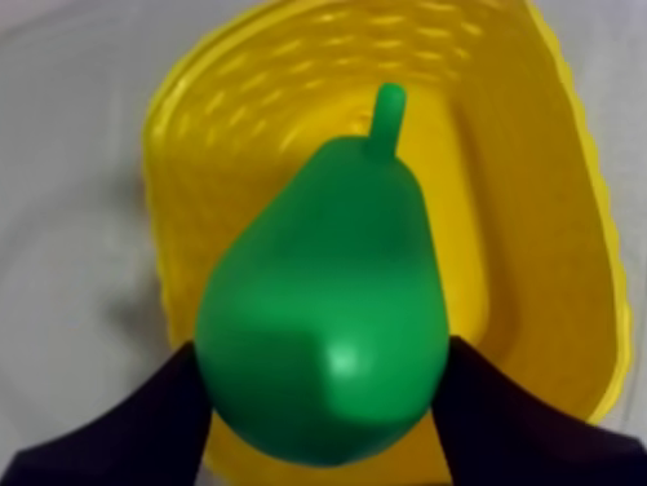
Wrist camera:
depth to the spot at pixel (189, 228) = 24.5 cm
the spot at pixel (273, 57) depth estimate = 25.4 cm
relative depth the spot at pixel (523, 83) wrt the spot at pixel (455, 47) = -3.6 cm
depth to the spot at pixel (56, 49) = 39.1 cm
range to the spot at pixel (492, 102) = 24.7 cm
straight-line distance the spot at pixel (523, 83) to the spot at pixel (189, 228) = 17.7 cm
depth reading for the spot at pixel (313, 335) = 9.9 cm
